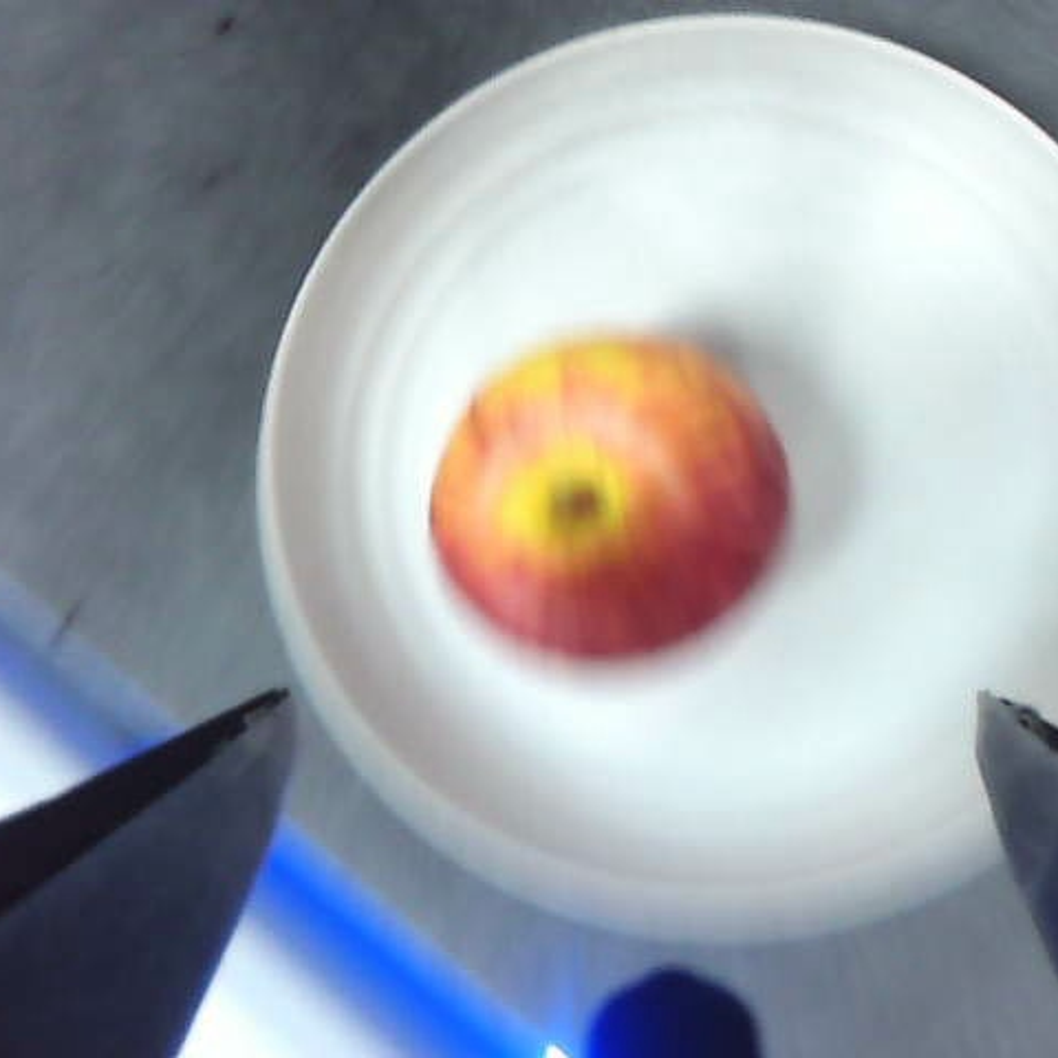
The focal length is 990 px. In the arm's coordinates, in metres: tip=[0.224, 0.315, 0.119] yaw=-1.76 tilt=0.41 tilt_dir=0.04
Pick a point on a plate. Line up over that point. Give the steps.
Plate: at (783, 192)
Where the gripper would land: (699, 648)
Gap right in the image ≈ 0.018 m
Gap up in the image ≈ 0.107 m
Image right, in the arm's axes = (cos(yaw), sin(yaw)) = (cos(-1.76), sin(-1.76)) = (-0.188, -0.982)
Image up, in the arm's axes = (-sin(yaw), cos(yaw)) = (0.982, -0.188)
Move = gap right × image right + gap up × image up = 0.018 × (-0.188, -0.982) + 0.107 × (0.982, -0.188) = (0.102, -0.038) m
New position = tip + move = (0.224, 0.315) + (0.102, -0.038) = (0.326, 0.277) m
Distance to move = √(0.102² + (-0.038)²) = 0.109 m
Already lined up (within 0.02 m)? 0.109 ≥ 0.02, so no
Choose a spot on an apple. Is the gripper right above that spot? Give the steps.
Apple: at (611, 486)
Where the gripper would land: (699, 648)
Gap right in the image ≈ -0.014 m
Gap up in the image ≈ 0.035 m
Image right, in the arm's axes = (cos(yaw), sin(yaw)) = (cos(-1.76), sin(-1.76)) = (-0.188, -0.982)
Image up, in the arm's axes = (-sin(yaw), cos(yaw)) = (0.982, -0.188)
Move = gap right × image right + gap up × image up = -0.014 × (-0.188, -0.982) + 0.035 × (0.982, -0.188) = (0.037, 0.007) m
New position = tip + move = (0.224, 0.315) + (0.037, 0.007) = (0.261, 0.322) m
Distance to move = √(0.037² + 0.007²) = 0.038 m
Lined up (within 0.02 m)? 0.038 ≥ 0.02, so no
